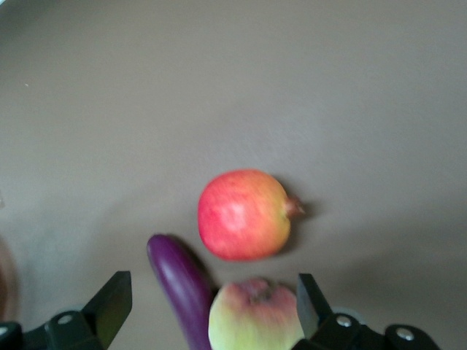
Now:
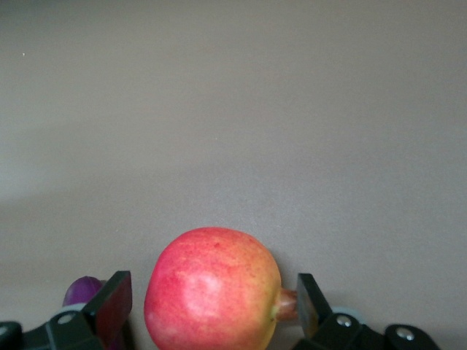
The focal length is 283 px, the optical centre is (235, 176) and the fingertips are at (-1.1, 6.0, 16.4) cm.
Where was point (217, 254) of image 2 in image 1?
[234, 189]
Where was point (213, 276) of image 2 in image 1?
[236, 204]
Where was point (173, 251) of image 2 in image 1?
[206, 197]
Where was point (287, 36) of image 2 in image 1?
out of view
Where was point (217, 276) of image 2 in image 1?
[239, 203]
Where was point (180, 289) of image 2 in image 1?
[218, 218]
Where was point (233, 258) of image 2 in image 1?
[245, 189]
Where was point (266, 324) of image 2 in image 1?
[280, 222]
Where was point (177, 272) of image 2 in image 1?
[213, 208]
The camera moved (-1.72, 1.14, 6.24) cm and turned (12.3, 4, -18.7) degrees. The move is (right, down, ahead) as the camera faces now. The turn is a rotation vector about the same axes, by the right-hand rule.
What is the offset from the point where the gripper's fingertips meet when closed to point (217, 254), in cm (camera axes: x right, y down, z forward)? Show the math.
In image 1: (234, 189)
Lens distortion: small
With the camera's turn undone = (234, 189) rotated by (-12.3, -4, 18.7) degrees = (200, 246)
Shift in x = 200 - 217 = -17 px
Pixels from centre = 200 - 235 = -35 px
Depth = (focal length * move right - pixels from centre * move ahead) / shift = (283 * (-1.72) - (-35) * 6.24) / (-17) = (-486.76 - (-218.4)) / (-17) = -268.36 / (-17) = 15.8 cm
Right of the camera = (x - centre x) * depth / focal length = (217 - 235) * 15.8 / 283 = -1.0 cm
Down from the camera = (y - centre y) * depth / focal length = (254 - 176) * 15.8 / 283 = 4.4 cm
From the fingertips = (right, down, depth) - fingertips = (-1.0, 4.4, 15.8) - (-1.1, 6.0, 16.4) = (0.1, -1.6, -0.6) cm
Would closing now pinch that exact spot? maybe
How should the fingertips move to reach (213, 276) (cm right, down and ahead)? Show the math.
In image 1: (236, 204)
Lens distortion: small, but the point shifts too little to triangulate reliably
Depth by eye ≈ 14.6 cm
Right of the camera = (x - centre x) * depth / focal length = (213 - 235) * 14.6 / 283 = -1.1 cm
Down from the camera = (y - centre y) * depth / focal length = (276 - 176) * 14.6 / 283 = 5.2 cm
From the fingertips = (right, down, depth) - fingertips = (-1.1, 5.2, 14.6) - (-1.1, 6.0, 16.4) = (0.0, -0.8, -1.8) cm
Would closing now pinch that exact spot? yes
